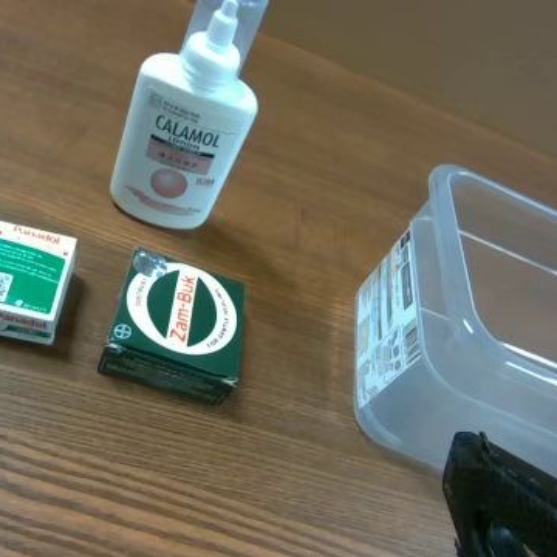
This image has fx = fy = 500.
To centre the small green Zam-Buk box seen at <177, 333> by trimming the frame, which side should I trim, left or right?
Right

If the photo were rotated a quarter turn counterclockwise, would the small green Zam-Buk box seen at <177, 333> end up nearer the top or bottom?
Bottom

